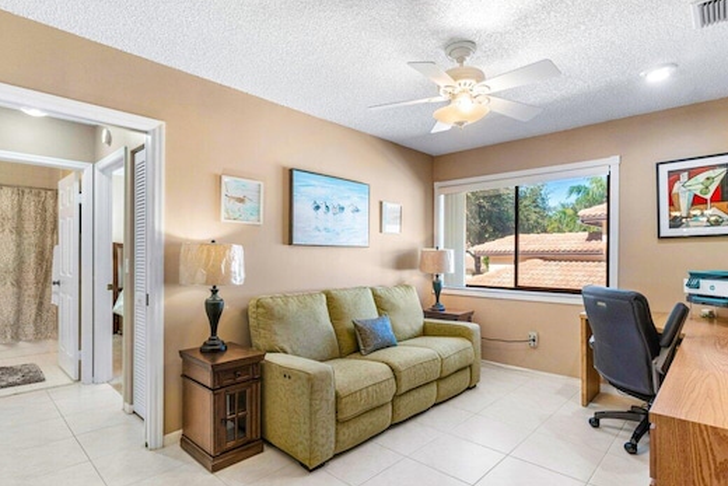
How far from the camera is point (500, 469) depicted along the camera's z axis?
2207 millimetres

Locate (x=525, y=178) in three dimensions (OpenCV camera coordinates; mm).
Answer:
(1698, -666, 4094)

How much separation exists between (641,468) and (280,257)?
9.26ft

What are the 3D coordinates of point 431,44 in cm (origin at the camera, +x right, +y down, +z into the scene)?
(39, -114, 230)

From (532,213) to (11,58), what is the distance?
14.1 ft

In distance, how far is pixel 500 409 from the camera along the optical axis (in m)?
3.06

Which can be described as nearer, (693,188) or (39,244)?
(693,188)

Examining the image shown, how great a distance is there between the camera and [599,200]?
3.78m

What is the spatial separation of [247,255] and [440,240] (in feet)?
8.58

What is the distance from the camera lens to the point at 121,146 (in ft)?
10.8

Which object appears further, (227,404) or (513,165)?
(513,165)

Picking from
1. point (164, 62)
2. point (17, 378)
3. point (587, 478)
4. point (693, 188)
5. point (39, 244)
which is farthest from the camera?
point (39, 244)

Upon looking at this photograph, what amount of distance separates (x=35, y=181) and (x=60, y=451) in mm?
4220

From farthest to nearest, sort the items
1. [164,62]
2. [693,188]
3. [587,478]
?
[693,188] → [164,62] → [587,478]

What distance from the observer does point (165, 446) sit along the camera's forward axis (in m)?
2.52

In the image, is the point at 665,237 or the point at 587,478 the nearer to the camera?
the point at 587,478

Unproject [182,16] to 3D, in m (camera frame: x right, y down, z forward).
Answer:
(-0.94, -1.17, 2.10)

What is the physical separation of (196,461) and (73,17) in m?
2.57

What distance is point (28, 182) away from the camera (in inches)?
203

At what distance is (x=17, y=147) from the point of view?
3.37m

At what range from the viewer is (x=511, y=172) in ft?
13.8

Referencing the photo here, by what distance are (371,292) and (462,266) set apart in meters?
1.55

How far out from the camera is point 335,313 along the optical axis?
3.29m
